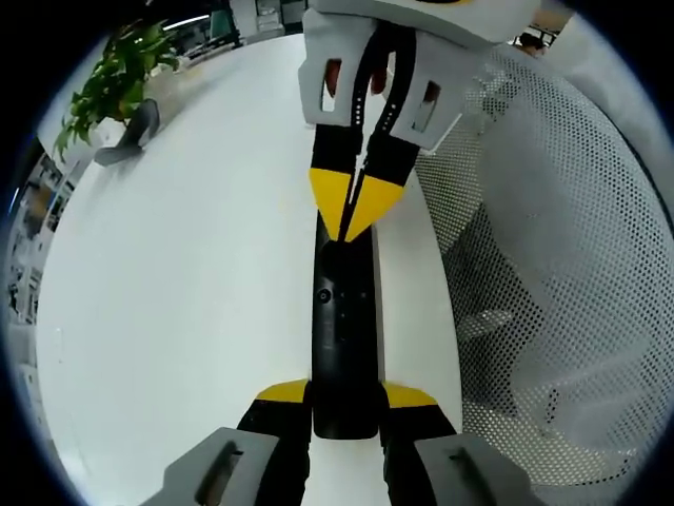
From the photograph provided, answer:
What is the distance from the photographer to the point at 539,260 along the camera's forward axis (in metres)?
0.131

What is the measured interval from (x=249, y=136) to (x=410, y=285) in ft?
0.816

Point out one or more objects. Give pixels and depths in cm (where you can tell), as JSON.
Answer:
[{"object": "potted plant", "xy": [111, 84]}, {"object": "slim black remote", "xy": [342, 316], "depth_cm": 12.3}, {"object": "white table", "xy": [179, 274], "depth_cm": 15.3}]

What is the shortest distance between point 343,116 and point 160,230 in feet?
0.711

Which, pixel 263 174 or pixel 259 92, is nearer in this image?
pixel 263 174

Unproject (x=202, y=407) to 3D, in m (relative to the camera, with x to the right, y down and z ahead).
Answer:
(-0.108, 0.100, 0.116)

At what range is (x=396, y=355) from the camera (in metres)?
0.134

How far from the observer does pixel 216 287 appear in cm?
14.9

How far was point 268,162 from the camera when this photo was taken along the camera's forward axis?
19.5 centimetres

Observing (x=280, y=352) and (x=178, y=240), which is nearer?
(x=280, y=352)

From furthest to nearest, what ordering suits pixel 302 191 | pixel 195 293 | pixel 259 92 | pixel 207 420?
pixel 259 92 → pixel 302 191 → pixel 195 293 → pixel 207 420

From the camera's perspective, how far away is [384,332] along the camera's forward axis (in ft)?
0.456

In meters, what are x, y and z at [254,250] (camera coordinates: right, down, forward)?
(-0.073, -0.016, 0.160)

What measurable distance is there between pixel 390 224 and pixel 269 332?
0.389ft

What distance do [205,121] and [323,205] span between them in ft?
1.091

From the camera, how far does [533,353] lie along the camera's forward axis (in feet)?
0.385

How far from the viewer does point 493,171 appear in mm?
165

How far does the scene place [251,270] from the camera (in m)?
0.154
